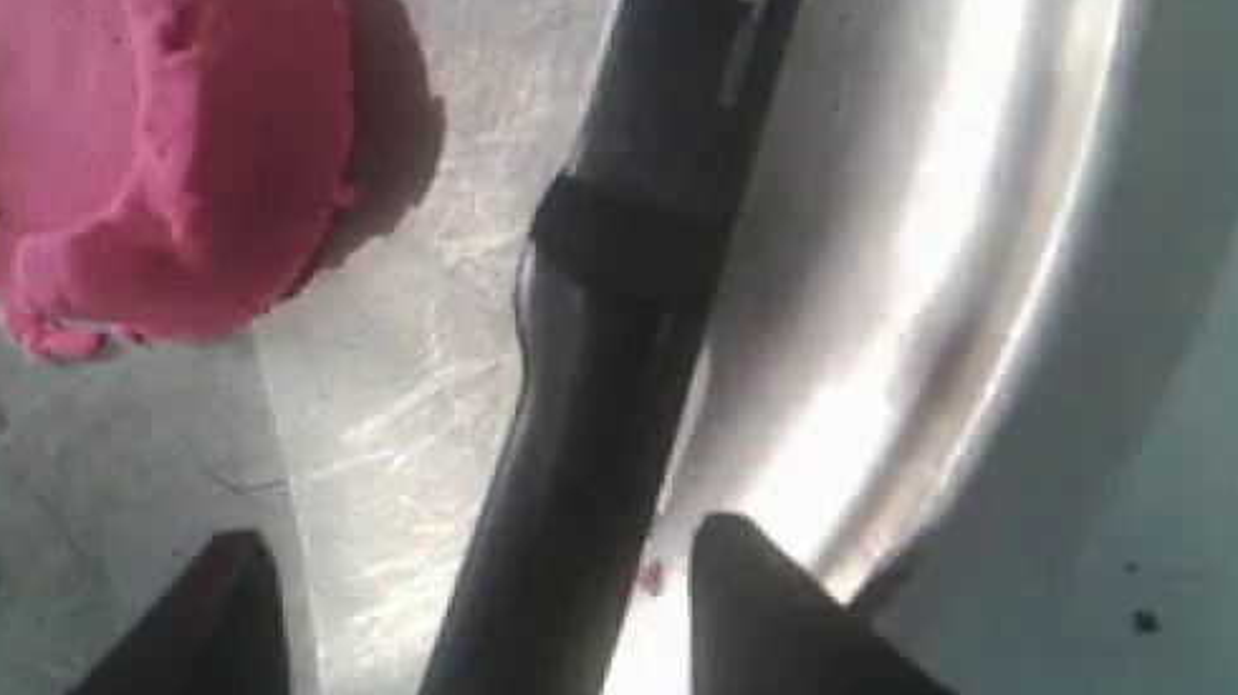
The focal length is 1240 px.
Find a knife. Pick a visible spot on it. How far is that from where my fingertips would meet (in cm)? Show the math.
Where the fingertips would meet: at (446, 668), depth ≈ 12.0 cm
Knife: at (632, 223), depth ≈ 12.4 cm
Ahead = object depth - fingertip depth = 12.4 - 12.0 = 0.4 cm
Right of the fingertips ≈ 1.9 cm
Down from the fingertips ≈ -4.3 cm
Total distance = sqrt(ahead^2 + right^2 + down^2) = sqrt(0.4^2 + 1.9^2 + (-4.3)^2) = 4.7 cm
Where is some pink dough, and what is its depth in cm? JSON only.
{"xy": [109, 104], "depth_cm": 16.2}
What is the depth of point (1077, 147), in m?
0.131
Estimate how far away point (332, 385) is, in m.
0.182
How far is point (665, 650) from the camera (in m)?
0.102
